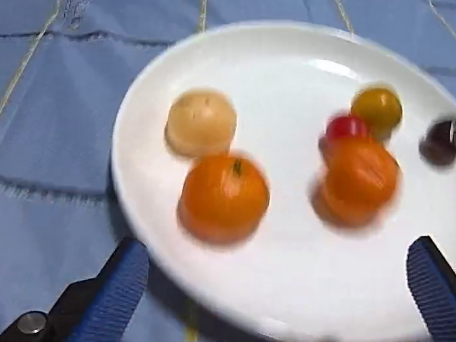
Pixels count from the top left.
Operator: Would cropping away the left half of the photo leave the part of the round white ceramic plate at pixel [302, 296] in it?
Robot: yes
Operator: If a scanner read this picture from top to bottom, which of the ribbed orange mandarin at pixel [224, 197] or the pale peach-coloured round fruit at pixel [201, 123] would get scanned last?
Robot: the ribbed orange mandarin
